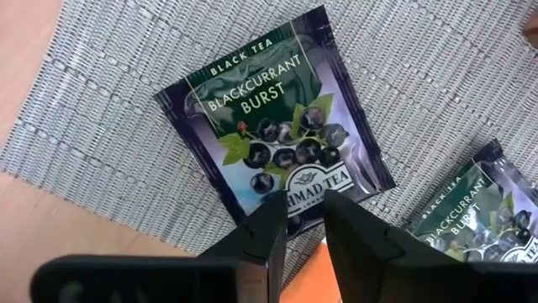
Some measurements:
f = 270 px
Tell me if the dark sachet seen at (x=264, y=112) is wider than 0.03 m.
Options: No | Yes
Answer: Yes
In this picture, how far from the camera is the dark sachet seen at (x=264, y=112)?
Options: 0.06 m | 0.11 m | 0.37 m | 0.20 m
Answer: 0.11 m
